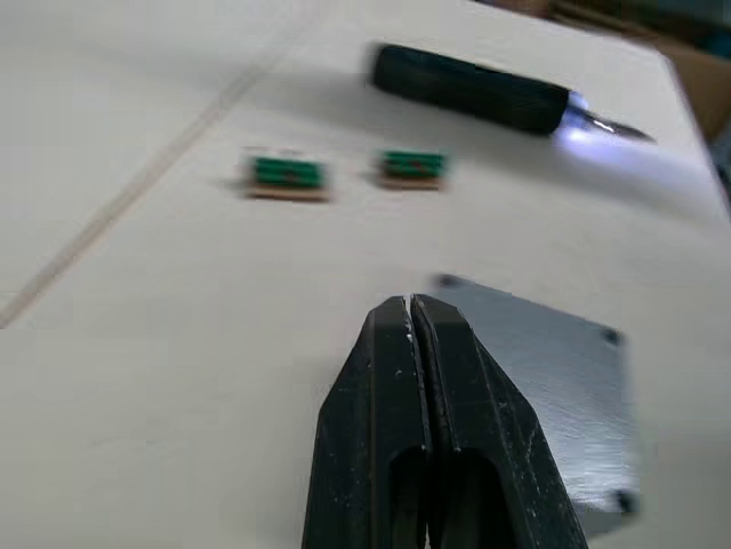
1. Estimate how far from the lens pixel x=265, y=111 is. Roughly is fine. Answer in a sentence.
That's 338 mm.
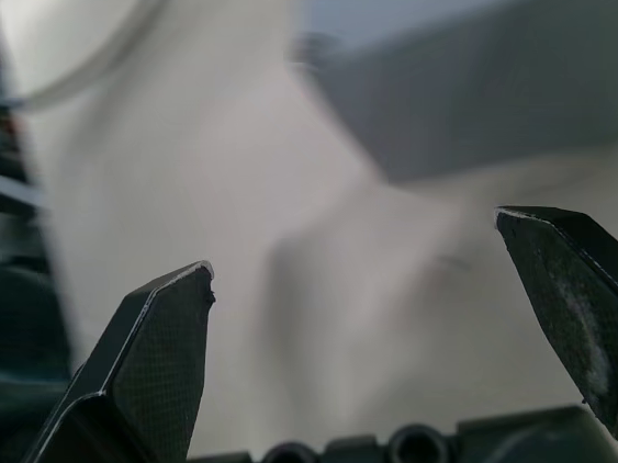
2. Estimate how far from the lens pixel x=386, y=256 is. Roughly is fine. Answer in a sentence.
That's 119 mm.
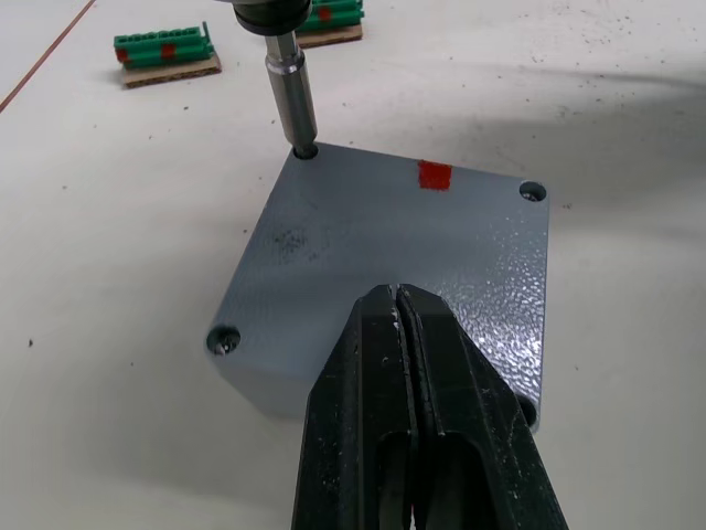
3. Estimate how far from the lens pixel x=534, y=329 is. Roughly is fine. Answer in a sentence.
That's 101 mm.
